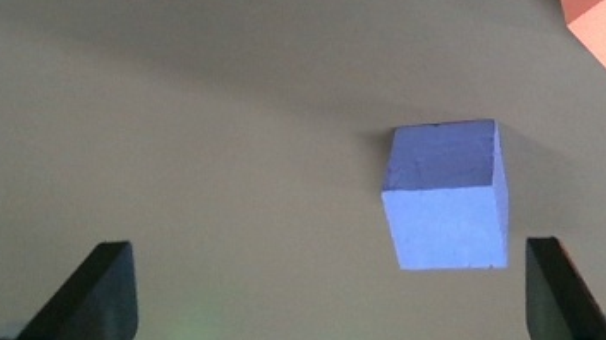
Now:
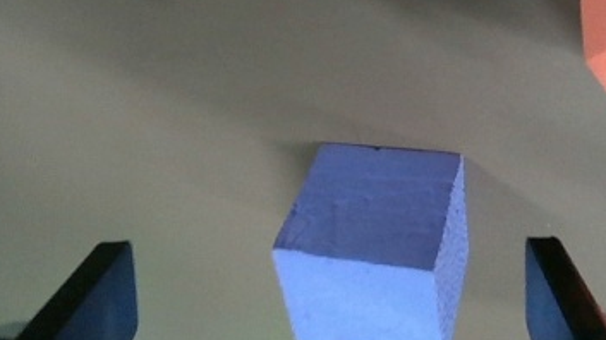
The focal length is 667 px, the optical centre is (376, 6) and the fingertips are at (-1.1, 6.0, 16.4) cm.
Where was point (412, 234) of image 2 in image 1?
[473, 168]
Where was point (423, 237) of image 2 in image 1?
[480, 169]
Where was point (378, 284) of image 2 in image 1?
[455, 203]
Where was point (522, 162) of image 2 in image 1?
[537, 117]
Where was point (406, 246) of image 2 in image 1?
[470, 175]
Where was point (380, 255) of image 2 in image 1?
[454, 182]
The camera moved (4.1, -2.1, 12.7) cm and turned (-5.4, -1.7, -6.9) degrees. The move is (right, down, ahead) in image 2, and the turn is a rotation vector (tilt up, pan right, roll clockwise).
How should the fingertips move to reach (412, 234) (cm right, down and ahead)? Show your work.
Same point in image 1: (473, 168)
Lens distortion: small
Without the rotation = (473, 168) rotated by (5.4, 1.7, 6.9) degrees = (475, 115)
Parallax in y = 115 - 234 = -119 px
Pixels from centre = 115 - 6 = 109 px
Depth = (focal length * move down - pixels from centre * move ahead) / parallax = (667 * (-2.1) - 109 * 12.7) / (-119) = (-1400.7 - 1384.3) / (-119) = -2785 / (-119) = 23.4 cm
Right of the camera = (x - centre x) * depth / focal length = (412 - 376) * 23.4 / 667 = 1.3 cm
Down from the camera = (y - centre y) * depth / focal length = (234 - 6) * 23.4 / 667 = 8.0 cm
Offset = (right, down, depth) - fingertips = (1.3, 8.0, 23.4) - (-1.1, 6.0, 16.4) = (2.4, 2.0, 7.0) cm
Between the fingers? no
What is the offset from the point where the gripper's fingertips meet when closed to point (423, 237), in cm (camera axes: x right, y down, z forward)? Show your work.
Same point in image 1: (480, 169)
Lens distortion: small
Without the rotation = (480, 169) rotated by (5.4, 1.7, 6.9) degrees = (482, 117)
Parallax in y = 117 - 237 = -120 px
Pixels from centre = 117 - 6 = 111 px
Depth = (focal length * move down - pixels from centre * move ahead) / parallax = (667 * (-2.1) - 111 * 12.7) / (-120) = (-1400.7 - 1409.7) / (-120) = -2810.4 / (-120) = 23.4 cm
Right of the camera = (x - centre x) * depth / focal length = (423 - 376) * 23.4 / 667 = 1.6 cm
Down from the camera = (y - centre y) * depth / focal length = (237 - 6) * 23.4 / 667 = 8.1 cm
Offset = (right, down, depth) - fingertips = (1.6, 8.1, 23.4) - (-1.1, 6.0, 16.4) = (2.7, 2.1, 7.0) cm
Between the fingers? no
